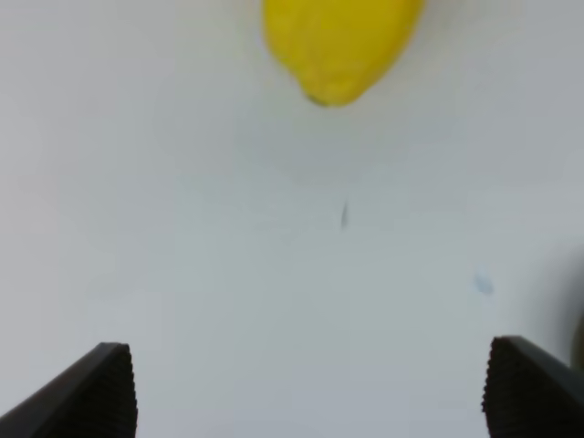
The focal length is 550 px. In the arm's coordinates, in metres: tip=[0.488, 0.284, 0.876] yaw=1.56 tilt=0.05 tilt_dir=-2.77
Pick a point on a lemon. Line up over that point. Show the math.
Lemon: at (338, 45)
Going straight down, the gripper lands at: (308, 176)
Gap right in the image ≈ 0.009 m
Gap up in the image ≈ 0.061 m
Image right, in the arm's axes = (cos(yaw), sin(yaw)) = (cos(1.56), sin(1.56)) = (0.011, 1.000)
Image up, in the arm's axes = (-sin(yaw), cos(yaw)) = (-1.000, 0.011)
Move = gap right × image right + gap up × image up = 0.009 × (0.011, 1.000) + 0.061 × (-1.000, 0.011) = (-0.061, 0.010) m
Goal = tip + move = (0.488, 0.284) + (-0.061, 0.010) = (0.427, 0.294) m
Length of the move = √((-0.061)² + 0.010²) = 0.062 m
Already lined up (within 0.02 m)? 0.062 ≥ 0.02, so no
